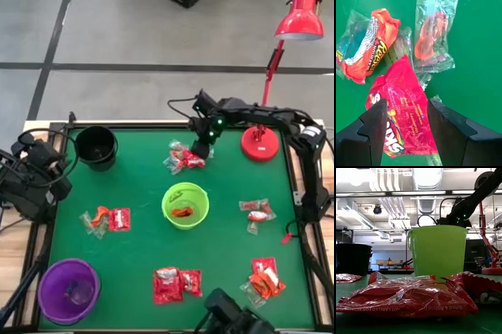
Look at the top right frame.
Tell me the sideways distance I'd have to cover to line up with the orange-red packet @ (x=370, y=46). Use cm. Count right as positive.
-3.6
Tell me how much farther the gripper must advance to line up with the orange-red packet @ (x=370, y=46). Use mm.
54
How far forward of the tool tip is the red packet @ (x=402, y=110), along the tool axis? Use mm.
21
